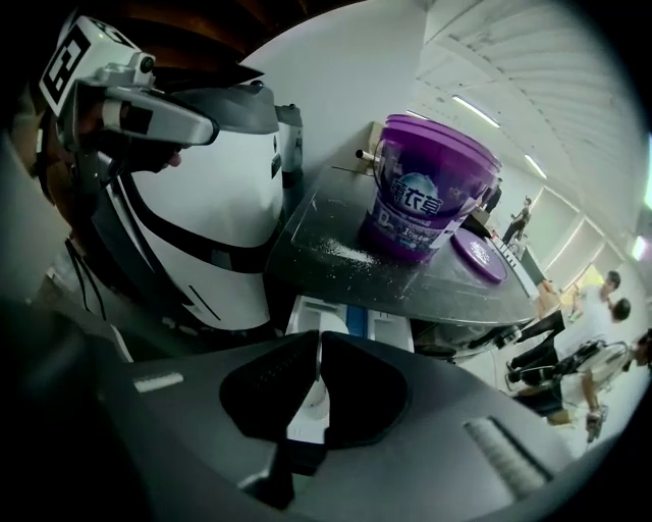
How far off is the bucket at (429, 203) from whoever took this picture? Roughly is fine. 15 cm.
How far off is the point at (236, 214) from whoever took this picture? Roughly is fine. 33 cm.
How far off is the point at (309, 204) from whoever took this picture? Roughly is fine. 27 cm.
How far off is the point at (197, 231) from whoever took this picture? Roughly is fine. 29 cm.
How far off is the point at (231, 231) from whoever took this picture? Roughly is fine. 34 cm.
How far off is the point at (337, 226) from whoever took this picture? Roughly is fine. 23 cm.
